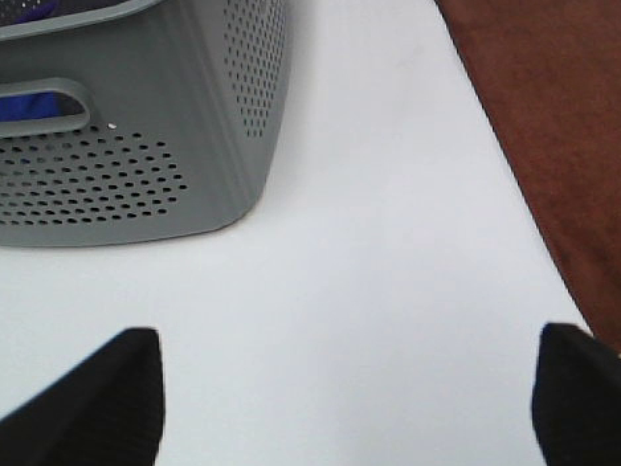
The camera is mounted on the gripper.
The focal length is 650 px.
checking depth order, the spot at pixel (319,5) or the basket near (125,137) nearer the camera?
The basket near (125,137) is closer.
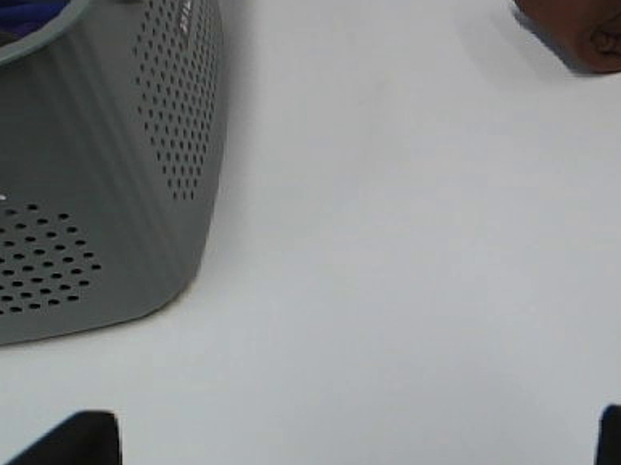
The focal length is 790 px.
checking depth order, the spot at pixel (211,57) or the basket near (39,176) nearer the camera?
The basket near (39,176) is closer.
